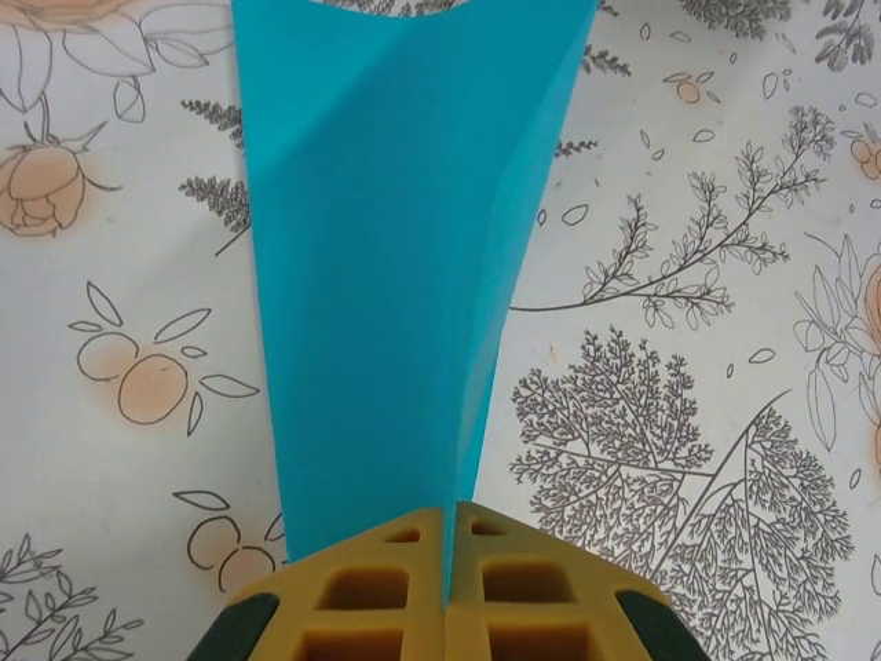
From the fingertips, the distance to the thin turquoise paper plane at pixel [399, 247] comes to 5.8 cm.
